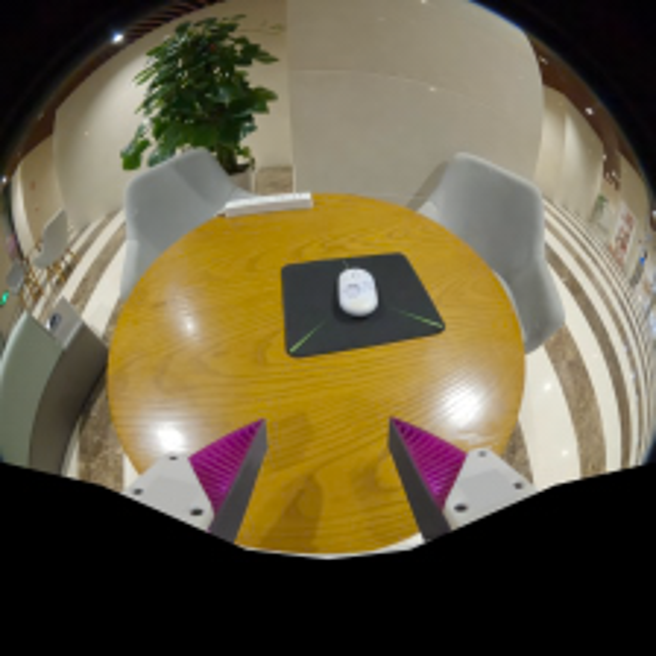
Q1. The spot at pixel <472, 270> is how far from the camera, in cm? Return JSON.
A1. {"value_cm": 46.9}

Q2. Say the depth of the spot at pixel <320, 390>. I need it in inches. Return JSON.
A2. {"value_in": 12.7}

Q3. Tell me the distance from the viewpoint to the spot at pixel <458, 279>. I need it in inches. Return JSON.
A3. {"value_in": 17.7}

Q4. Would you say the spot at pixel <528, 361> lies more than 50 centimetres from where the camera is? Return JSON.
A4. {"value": true}

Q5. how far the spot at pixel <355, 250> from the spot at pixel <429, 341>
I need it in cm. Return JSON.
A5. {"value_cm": 23.9}

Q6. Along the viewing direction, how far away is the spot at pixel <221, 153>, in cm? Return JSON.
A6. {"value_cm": 135.2}

